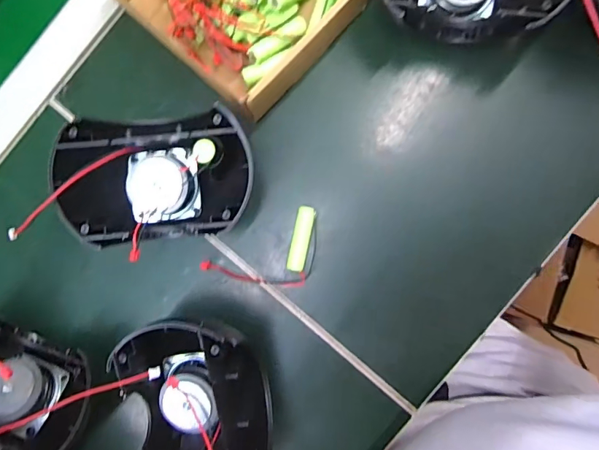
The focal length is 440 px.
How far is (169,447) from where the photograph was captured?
0.326 meters

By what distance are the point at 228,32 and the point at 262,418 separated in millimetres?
291

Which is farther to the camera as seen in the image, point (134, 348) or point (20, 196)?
point (20, 196)

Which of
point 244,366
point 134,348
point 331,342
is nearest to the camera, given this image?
point 134,348

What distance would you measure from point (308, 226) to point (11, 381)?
245 mm

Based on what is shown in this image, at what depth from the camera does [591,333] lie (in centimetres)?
89.4

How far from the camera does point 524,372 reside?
0.429m

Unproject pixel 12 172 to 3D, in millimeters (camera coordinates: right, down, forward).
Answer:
(-241, -44, 361)

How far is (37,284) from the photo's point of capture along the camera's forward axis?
1.189ft

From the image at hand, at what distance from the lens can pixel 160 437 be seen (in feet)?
1.062

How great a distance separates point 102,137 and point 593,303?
0.961 meters

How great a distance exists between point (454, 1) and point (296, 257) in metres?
0.218

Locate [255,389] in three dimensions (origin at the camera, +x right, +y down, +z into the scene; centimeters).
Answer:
(-3.2, 11.8, 31.8)

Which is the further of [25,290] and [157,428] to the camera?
[25,290]

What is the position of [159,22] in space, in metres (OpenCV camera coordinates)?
(-0.120, -0.173, 0.372)

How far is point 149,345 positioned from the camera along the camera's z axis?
29.8 centimetres

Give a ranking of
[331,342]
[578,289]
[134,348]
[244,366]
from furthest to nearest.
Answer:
[578,289]
[331,342]
[244,366]
[134,348]

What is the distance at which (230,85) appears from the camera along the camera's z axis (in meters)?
0.357

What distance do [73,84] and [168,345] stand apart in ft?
0.785

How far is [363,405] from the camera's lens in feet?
1.163

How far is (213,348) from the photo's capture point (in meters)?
0.270

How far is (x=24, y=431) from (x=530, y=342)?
490 mm
